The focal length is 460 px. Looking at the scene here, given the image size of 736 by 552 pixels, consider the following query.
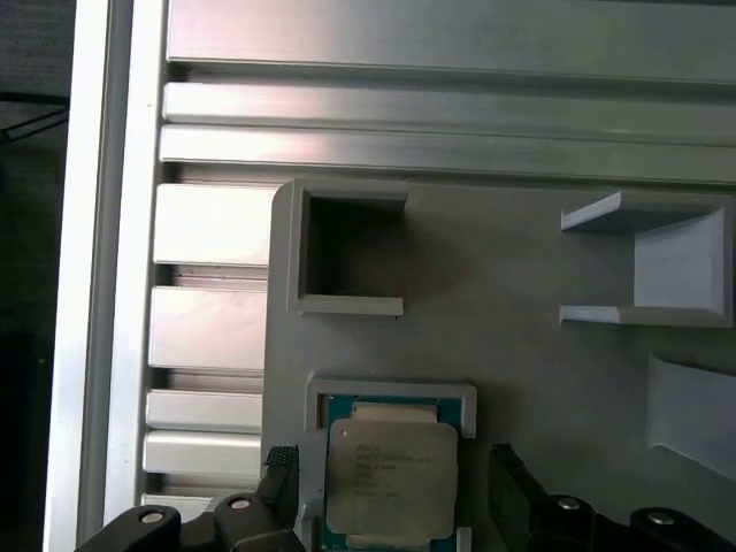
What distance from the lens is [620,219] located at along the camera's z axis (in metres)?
0.14

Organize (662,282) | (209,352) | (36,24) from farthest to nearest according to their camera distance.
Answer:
1. (36,24)
2. (209,352)
3. (662,282)

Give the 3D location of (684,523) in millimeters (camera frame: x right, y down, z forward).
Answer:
(67, 51, 95)

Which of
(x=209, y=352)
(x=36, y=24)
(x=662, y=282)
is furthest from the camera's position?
(x=36, y=24)

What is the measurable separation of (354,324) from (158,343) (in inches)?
3.02

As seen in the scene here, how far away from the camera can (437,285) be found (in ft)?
0.55

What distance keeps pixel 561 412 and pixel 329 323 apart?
9.1 centimetres

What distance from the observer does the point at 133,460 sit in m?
0.17

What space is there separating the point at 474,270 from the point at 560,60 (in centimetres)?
9.1

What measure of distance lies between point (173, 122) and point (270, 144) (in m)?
0.04

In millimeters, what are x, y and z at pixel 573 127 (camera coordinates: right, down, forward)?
(81, -60, 177)

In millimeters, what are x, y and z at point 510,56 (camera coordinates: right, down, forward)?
(57, -88, 178)

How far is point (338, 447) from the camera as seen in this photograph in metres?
0.15

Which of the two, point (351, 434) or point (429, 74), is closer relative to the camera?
point (351, 434)

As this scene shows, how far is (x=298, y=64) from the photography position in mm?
178

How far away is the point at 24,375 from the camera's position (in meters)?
1.00

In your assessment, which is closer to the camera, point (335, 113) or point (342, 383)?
point (342, 383)

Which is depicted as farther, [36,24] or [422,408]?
[36,24]

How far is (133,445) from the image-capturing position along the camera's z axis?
6.84 inches

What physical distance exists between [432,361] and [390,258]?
4.1cm

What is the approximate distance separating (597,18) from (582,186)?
67 millimetres

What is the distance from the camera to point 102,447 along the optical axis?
0.18 m

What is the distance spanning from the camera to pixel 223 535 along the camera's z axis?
9.4cm
